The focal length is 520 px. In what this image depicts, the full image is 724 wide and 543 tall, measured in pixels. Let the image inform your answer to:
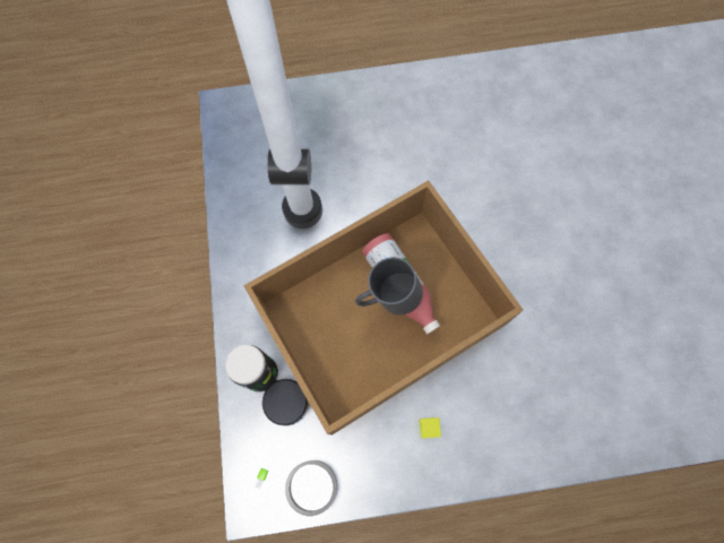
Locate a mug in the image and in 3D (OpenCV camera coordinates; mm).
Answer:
(393, 286), at (59, 29, 977)

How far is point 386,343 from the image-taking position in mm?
1012

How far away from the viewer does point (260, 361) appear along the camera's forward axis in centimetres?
87.4

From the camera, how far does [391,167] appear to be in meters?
1.14

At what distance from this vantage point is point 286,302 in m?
1.04

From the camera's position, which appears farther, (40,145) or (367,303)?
(40,145)

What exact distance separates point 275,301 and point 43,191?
137.6cm

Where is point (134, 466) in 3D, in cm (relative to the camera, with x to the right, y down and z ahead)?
(-70.9, 60.7, 161.2)

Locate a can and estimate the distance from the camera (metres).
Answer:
(285, 403), 0.949 metres

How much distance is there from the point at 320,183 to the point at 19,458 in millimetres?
1350

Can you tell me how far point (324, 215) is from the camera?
110.3cm

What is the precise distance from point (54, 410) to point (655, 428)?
5.568 feet

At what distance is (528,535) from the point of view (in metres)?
1.53

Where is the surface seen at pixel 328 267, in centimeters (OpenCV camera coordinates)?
(-6.8, -0.8, 106.3)

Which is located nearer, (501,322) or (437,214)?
(501,322)

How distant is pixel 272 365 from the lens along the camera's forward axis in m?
0.94

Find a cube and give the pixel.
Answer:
(430, 428)

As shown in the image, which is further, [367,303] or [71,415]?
[71,415]

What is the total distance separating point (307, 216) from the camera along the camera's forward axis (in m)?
1.06

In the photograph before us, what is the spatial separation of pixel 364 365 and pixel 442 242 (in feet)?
0.99
